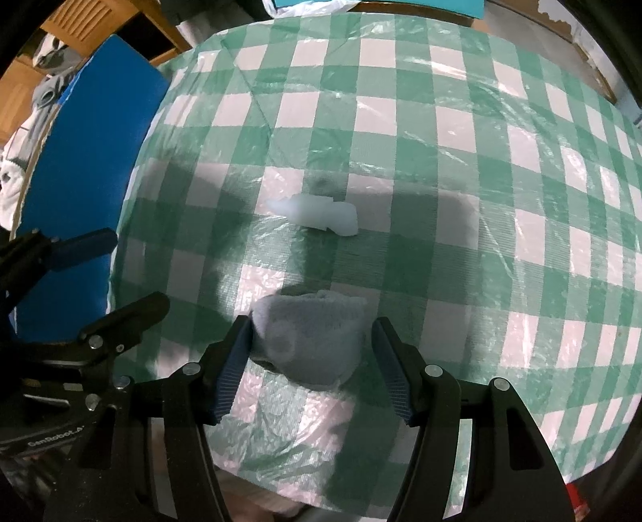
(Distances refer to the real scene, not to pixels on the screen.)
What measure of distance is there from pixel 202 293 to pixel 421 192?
6.29 inches

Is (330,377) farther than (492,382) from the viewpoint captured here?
Yes

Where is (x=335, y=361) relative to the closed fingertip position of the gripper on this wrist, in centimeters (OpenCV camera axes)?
(0.9, 0.7, -2.9)

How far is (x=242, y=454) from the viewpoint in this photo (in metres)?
0.125

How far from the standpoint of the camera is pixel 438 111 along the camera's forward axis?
0.137 metres

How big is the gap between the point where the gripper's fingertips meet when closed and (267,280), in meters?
0.044

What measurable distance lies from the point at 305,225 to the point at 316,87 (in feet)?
0.375

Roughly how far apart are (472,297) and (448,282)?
0.064 feet

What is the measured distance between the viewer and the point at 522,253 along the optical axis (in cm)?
11.8

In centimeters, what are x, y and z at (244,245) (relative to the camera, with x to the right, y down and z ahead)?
(-4.4, -0.9, 15.9)

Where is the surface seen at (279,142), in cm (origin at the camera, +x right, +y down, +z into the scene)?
(-2.2, -8.3, 16.1)

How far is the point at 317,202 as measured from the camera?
13.9 centimetres

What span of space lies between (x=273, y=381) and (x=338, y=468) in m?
0.073

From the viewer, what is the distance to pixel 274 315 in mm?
108

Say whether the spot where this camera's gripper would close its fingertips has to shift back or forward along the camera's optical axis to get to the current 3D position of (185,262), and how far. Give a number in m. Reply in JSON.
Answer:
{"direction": "forward", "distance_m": 0.035}

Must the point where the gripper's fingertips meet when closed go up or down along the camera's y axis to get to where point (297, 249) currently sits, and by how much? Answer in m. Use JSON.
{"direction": "up", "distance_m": 0.043}

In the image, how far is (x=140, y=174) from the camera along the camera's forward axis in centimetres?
17.9

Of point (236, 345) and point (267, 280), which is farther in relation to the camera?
point (267, 280)

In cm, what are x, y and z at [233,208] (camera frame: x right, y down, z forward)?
(-5.3, -3.6, 16.3)

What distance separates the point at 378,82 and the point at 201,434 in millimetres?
222

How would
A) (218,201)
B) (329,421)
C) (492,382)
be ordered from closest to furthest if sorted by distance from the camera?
(492,382), (329,421), (218,201)

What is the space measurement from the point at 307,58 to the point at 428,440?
0.248 meters

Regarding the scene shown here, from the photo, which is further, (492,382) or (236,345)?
(236,345)

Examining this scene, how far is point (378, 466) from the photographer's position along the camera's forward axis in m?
0.108

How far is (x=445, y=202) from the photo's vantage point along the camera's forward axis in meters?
0.135

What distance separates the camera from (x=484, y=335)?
0.119 m

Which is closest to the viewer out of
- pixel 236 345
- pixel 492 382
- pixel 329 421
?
pixel 492 382
